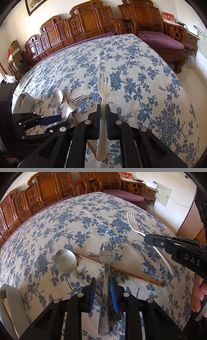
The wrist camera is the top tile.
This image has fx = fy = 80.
the white fork at 103,90 observed depth:
14.7 cm.
the surface at 155,120 camera range:
12.0 cm.
farther item, the surface at 41,113 vs the surface at 141,103:
The surface at 41,113.
camera range to the surface at 117,55:
29.0 cm.
depth separation the surface at 88,63 to the surface at 104,29:
62.7 cm.
the surface at 56,26 depth (from camera):
86.8 cm.
true distance the white fork at 103,90 to the surface at 88,63:
19.1 cm.
